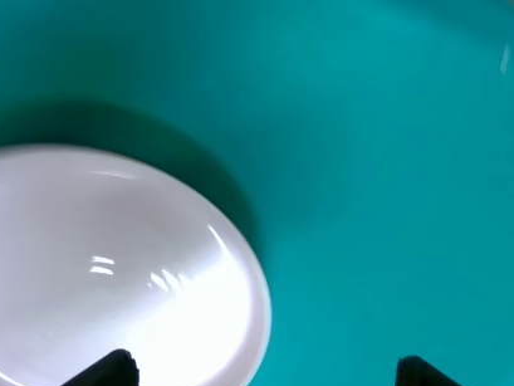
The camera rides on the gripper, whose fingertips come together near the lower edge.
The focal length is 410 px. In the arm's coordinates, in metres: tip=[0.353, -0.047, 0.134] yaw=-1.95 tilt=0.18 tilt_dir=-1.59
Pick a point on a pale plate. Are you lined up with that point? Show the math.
Pale plate: at (60, 258)
Going straight down, the gripper lands at: (224, 193)
Gap right in the image: about -0.088 m
Gap up in the image: about -0.031 m
Image right, in the arm's axes = (cos(yaw), sin(yaw)) = (cos(-1.95), sin(-1.95)) = (-0.370, -0.929)
Image up, in the arm's axes = (-sin(yaw), cos(yaw)) = (0.929, -0.370)
Move = gap right * image right + gap up * image up = -0.088 * (-0.370, -0.929) + (-0.031) * (0.929, -0.370) = (0.004, 0.093) m
Target = tip + move = (0.353, -0.047) + (0.004, 0.093) = (0.357, 0.046) m
Length of the move = sqrt(0.004^2 + 0.093^2) = 0.093 m
Lined up (within 0.02 m)? 0.093 >= 0.02, so no
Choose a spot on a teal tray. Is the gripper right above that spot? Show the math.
Teal tray: at (421, 140)
Going straight down, the gripper lands at: (224, 193)
Gap right in the image: about 0.111 m
Gap up in the image: about 0.026 m
Image right, in the arm's axes = (cos(yaw), sin(yaw)) = (cos(-1.95), sin(-1.95)) = (-0.370, -0.929)
Image up, in the arm's axes = (-sin(yaw), cos(yaw)) = (0.929, -0.370)
Move = gap right * image right + gap up * image up = 0.111 * (-0.370, -0.929) + 0.026 * (0.929, -0.370) = (-0.017, -0.113) m
Target = tip + move = (0.353, -0.047) + (-0.017, -0.113) = (0.336, -0.160) m
Length of the move = sqrt((-0.017)^2 + (-0.113)^2) = 0.114 m
Lined up (within 0.02 m)? 0.114 >= 0.02, so no
